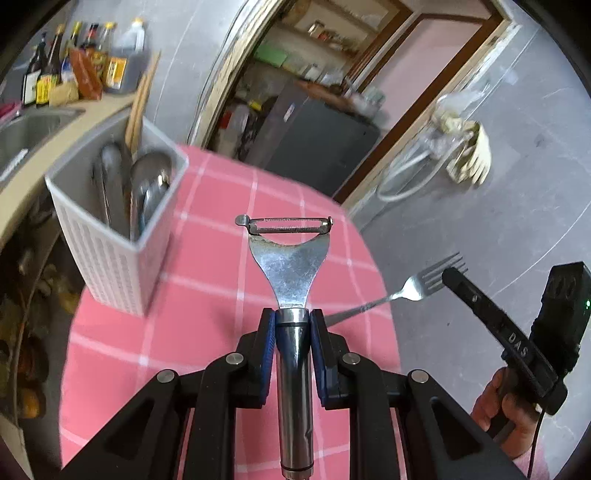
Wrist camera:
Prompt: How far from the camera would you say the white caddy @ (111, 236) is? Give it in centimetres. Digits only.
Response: 10

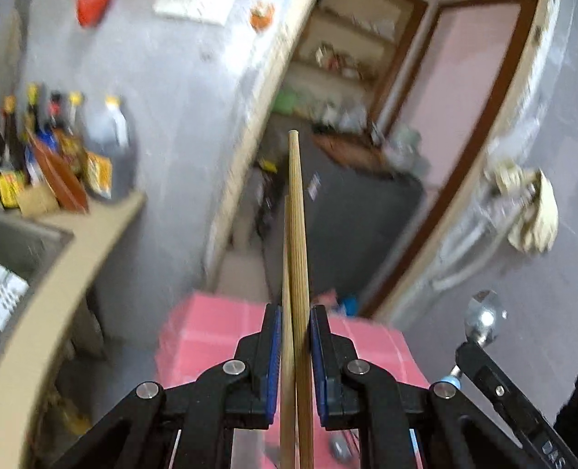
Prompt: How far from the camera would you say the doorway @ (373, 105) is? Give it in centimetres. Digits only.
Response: 174

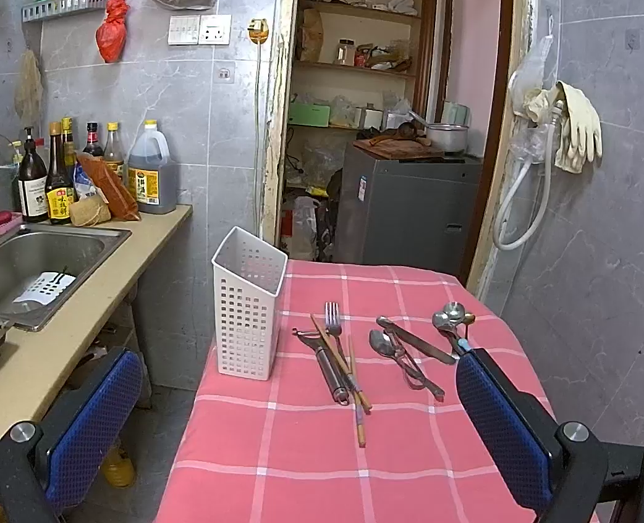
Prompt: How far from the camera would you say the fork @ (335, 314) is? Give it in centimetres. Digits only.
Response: 63

